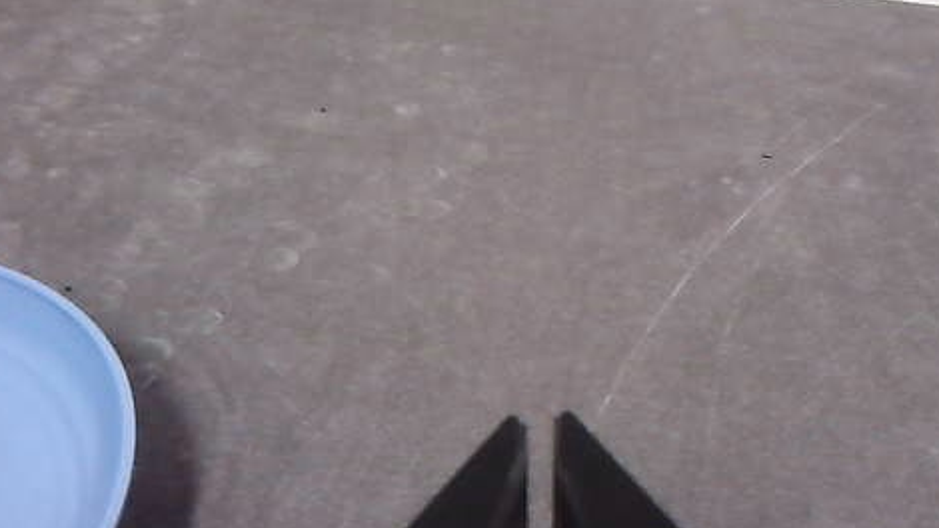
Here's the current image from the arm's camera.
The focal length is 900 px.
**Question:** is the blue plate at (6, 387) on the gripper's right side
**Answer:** nope

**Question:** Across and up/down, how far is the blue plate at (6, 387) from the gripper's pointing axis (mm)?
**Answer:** 158 mm to the left and 69 mm down

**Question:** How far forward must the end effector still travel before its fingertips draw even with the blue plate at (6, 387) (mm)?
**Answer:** 131 mm

